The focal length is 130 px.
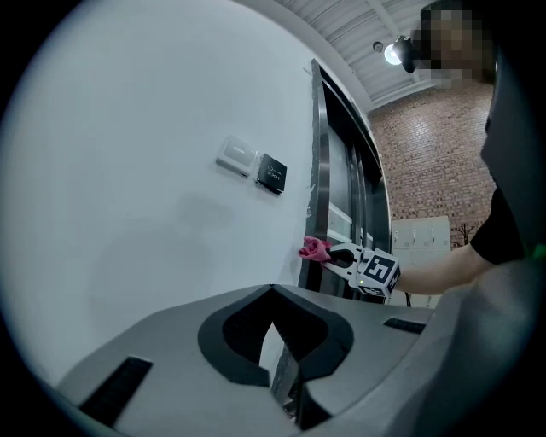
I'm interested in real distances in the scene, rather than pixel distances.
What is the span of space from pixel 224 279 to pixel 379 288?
305 mm

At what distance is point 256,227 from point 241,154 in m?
0.178

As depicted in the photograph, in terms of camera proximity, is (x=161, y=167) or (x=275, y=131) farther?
(x=275, y=131)

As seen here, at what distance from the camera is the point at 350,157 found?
131.4 centimetres

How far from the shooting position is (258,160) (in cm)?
32.0

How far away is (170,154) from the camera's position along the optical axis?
20.2 cm

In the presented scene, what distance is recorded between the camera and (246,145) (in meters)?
0.300

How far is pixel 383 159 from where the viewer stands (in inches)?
94.52

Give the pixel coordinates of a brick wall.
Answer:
(426, 171)

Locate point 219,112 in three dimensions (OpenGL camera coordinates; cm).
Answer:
(-13.9, 26.7, -27.0)

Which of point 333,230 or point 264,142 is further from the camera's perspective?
point 333,230

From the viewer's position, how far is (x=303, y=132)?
0.475 m

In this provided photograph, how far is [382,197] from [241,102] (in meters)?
2.410

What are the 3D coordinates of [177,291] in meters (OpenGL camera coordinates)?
(-0.178, -0.143, -0.185)

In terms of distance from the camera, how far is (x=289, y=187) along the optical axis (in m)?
0.384

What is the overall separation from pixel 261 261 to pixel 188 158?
282mm

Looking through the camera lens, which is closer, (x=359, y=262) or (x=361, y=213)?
(x=359, y=262)

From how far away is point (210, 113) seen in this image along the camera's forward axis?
0.254 m
